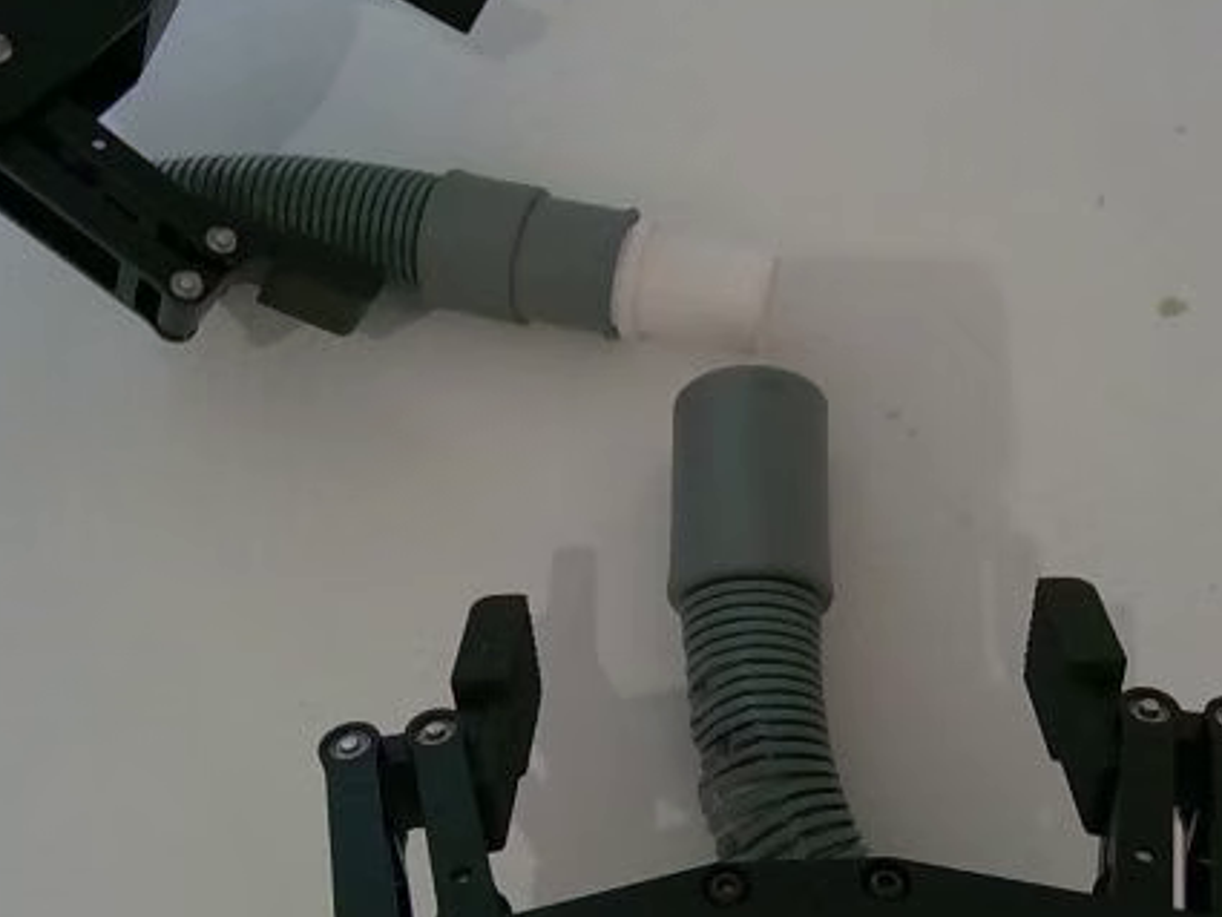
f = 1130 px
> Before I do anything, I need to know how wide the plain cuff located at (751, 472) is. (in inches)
0.9 in
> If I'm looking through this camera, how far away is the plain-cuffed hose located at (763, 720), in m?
0.149 m
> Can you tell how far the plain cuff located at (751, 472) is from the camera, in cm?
16.7 cm
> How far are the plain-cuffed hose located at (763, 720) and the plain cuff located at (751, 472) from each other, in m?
0.038 m
